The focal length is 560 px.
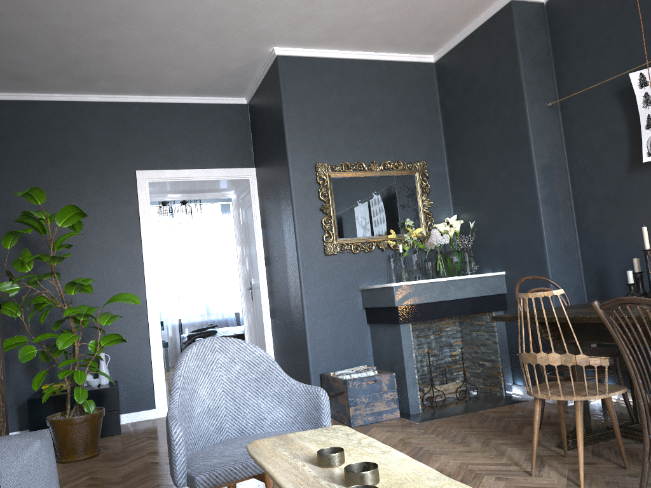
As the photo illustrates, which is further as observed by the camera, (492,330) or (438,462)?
(492,330)

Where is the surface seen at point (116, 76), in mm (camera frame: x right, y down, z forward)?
(-1806, -1522, 4859)

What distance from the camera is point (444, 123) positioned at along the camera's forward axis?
510cm

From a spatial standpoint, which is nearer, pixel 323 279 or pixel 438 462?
pixel 438 462

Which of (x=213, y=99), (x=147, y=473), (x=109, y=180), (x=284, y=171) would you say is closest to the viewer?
(x=147, y=473)

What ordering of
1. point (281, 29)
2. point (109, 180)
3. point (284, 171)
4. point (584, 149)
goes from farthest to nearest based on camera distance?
1. point (109, 180)
2. point (284, 171)
3. point (281, 29)
4. point (584, 149)

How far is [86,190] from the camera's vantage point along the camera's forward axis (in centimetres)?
512

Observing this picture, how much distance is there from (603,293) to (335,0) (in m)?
2.79

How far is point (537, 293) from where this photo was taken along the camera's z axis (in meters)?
2.56

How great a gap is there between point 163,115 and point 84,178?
96 centimetres

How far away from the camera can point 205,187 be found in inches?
239

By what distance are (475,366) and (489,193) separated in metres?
1.45

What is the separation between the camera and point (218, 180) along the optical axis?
5829 mm

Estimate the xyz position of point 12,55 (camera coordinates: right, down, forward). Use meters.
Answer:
(-2.38, -1.50, 4.29)

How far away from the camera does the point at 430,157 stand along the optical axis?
5056 mm

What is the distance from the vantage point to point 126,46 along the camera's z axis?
4.34 meters

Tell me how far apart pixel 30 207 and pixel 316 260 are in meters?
2.58

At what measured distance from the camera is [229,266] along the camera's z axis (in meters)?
10.5

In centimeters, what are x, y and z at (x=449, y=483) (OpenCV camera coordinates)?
(24, 45, 110)

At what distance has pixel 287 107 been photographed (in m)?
4.64

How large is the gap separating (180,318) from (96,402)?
5288mm

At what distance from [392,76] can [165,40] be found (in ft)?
6.40

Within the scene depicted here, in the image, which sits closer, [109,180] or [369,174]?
[369,174]
